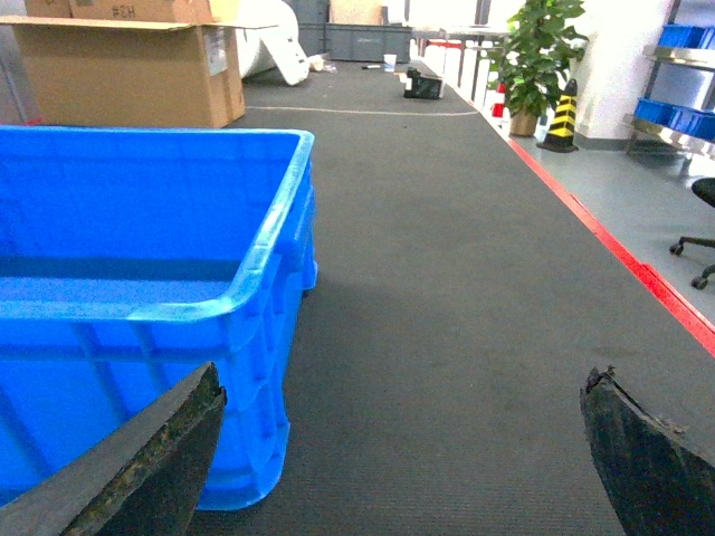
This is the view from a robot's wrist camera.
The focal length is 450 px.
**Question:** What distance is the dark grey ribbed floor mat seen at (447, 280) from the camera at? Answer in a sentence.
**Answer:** The distance from the camera to the dark grey ribbed floor mat seen at (447, 280) is 22.2 inches.

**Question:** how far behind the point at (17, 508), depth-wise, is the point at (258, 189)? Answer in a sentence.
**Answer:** From the camera, the point at (258, 189) is more distant than the point at (17, 508) by 17.1 inches.

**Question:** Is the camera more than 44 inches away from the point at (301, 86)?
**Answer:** yes

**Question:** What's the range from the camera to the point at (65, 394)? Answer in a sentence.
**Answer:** The point at (65, 394) appears at a camera distance of 9.4 inches.

